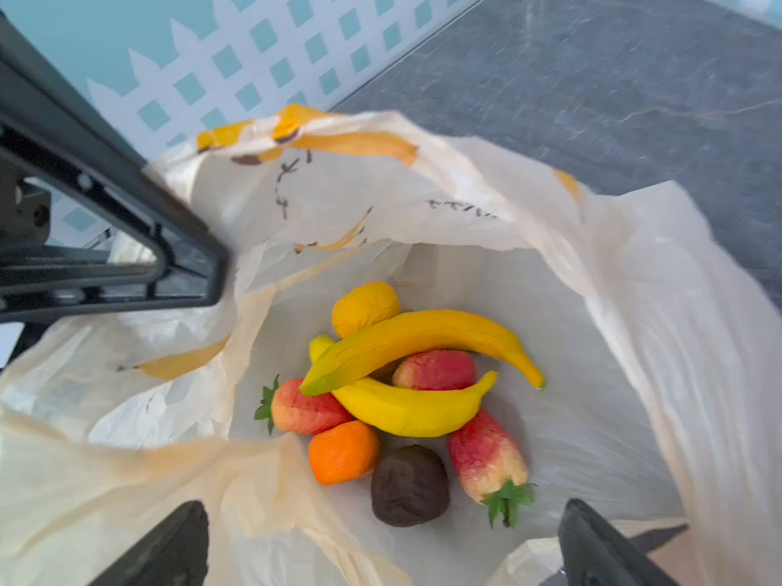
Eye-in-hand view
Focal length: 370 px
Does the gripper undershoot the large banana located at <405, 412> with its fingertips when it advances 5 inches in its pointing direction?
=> Yes.
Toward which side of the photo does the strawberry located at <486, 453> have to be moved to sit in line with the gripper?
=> Left.
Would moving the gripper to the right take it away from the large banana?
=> No.
